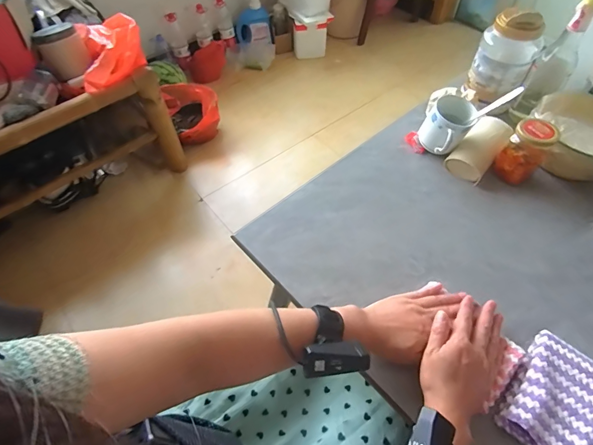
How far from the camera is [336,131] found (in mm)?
1628

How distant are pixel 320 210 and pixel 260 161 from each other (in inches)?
38.38

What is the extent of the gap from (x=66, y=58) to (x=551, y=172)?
140.9 centimetres

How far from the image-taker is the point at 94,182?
1445mm

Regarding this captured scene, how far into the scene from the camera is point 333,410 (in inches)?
22.19

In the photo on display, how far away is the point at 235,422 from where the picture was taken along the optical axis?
1.707 ft

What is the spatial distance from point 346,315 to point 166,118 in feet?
3.510

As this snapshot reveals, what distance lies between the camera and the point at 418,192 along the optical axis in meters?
0.659

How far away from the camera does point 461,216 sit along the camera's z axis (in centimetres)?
62.7

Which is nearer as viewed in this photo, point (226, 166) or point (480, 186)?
point (480, 186)

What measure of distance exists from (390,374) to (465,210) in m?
0.312

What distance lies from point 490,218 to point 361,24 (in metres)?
1.652

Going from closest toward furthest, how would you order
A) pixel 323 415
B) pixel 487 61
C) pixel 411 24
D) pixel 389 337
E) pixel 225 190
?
pixel 389 337, pixel 323 415, pixel 487 61, pixel 225 190, pixel 411 24

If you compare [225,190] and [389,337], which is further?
[225,190]

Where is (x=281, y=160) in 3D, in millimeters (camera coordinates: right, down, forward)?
(-66, -265, 1543)

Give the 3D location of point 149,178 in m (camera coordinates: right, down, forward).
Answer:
(-0.602, -0.182, 1.476)

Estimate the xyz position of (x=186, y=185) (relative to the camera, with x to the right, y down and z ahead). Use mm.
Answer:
(-449, -150, 1468)

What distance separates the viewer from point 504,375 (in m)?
0.458

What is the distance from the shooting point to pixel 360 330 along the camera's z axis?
0.466 meters

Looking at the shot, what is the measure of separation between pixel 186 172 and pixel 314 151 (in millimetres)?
549

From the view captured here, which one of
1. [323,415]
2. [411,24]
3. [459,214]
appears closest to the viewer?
[323,415]

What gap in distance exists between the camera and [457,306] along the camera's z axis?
50.0 centimetres

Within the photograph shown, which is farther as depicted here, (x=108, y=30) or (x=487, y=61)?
(x=108, y=30)
